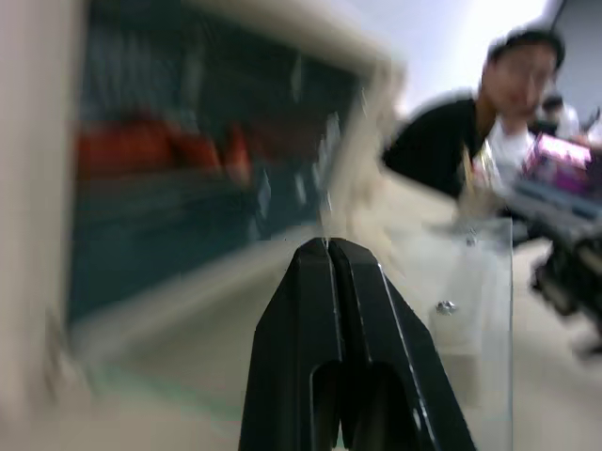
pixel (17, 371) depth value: 13.3 centimeters
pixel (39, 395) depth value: 14.0 centimeters
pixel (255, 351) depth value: 6.3 centimeters
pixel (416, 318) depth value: 6.6 centimeters
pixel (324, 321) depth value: 6.3 centimeters
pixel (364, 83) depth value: 30.5 centimeters
